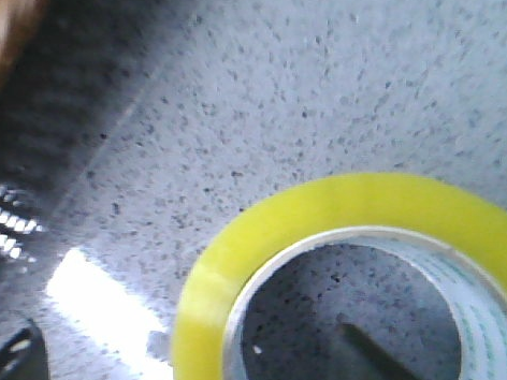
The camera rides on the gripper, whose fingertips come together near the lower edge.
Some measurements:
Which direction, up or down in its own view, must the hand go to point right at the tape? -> up
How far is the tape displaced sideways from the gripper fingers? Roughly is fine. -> 75 millimeters to the right
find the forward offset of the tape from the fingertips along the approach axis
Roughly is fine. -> 32 millimeters
